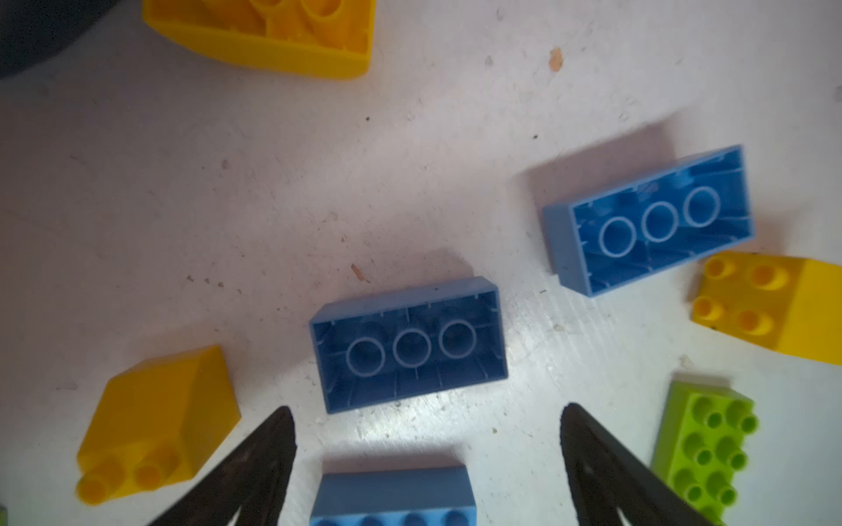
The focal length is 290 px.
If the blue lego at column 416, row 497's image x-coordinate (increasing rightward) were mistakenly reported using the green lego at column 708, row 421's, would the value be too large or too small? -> too large
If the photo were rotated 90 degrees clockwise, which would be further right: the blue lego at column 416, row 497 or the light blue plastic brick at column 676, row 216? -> the light blue plastic brick
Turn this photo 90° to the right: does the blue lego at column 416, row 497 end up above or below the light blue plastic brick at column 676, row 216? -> above
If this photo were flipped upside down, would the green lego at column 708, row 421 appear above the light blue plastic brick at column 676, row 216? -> yes
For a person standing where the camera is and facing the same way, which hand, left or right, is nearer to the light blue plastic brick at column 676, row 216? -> right
